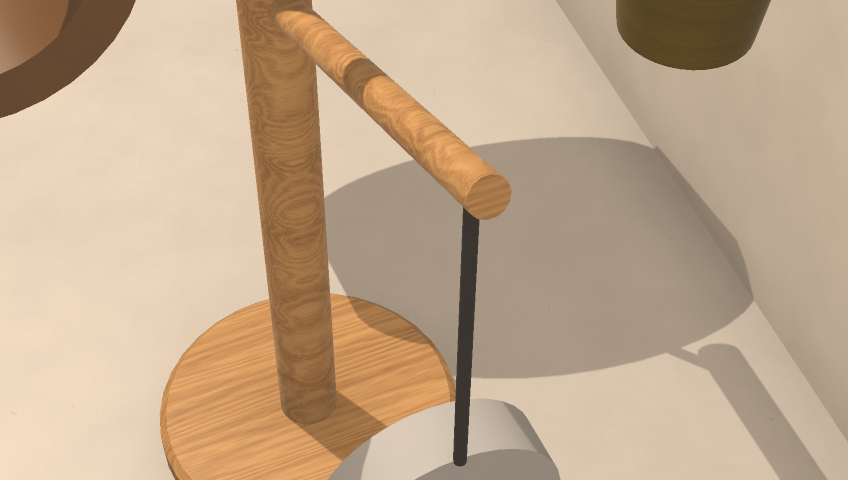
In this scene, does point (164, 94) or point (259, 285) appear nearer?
point (259, 285)

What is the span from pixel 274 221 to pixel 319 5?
12.38 inches

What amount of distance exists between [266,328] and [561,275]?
137mm

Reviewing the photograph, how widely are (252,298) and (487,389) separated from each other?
0.376 feet

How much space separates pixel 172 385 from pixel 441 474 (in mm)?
222

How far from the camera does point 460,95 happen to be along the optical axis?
0.733m

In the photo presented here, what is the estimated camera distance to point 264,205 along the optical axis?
1.606ft

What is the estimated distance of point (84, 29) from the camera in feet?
1.358

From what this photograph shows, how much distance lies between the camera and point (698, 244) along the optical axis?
0.665 metres

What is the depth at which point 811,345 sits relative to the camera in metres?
0.601

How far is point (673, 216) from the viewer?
0.677 m

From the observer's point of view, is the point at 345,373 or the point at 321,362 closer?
the point at 321,362

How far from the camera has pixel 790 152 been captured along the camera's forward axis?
1.896 feet

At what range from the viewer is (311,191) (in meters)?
0.484

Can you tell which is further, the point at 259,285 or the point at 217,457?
the point at 259,285

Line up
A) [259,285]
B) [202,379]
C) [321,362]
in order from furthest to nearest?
[259,285], [202,379], [321,362]

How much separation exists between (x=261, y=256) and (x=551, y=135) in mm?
160

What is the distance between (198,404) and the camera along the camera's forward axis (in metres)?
0.584

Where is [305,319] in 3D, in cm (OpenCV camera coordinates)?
(-4.4, 2.9, 53.0)

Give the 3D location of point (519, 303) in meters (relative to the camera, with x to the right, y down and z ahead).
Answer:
(0.043, 0.028, 0.640)

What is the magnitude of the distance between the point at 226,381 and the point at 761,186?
23.9cm

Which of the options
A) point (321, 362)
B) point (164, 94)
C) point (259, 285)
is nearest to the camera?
point (321, 362)

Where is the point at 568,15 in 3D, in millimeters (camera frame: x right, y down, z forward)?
(78, -121, 774)
